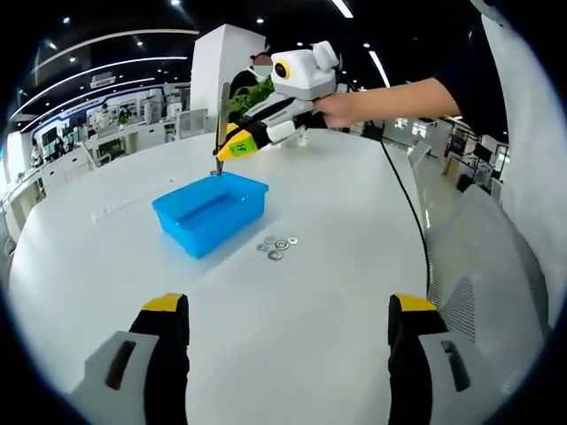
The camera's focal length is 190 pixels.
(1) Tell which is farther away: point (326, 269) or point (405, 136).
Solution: point (405, 136)
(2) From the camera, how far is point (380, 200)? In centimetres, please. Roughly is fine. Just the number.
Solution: 43
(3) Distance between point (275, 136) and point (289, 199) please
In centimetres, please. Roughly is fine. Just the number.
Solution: 19
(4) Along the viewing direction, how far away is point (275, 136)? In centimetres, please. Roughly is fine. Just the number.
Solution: 21
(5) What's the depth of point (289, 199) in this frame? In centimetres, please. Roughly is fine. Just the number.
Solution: 39
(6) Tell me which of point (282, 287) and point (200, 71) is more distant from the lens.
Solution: point (200, 71)
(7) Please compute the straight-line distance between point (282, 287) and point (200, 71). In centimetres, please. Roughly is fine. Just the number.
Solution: 382
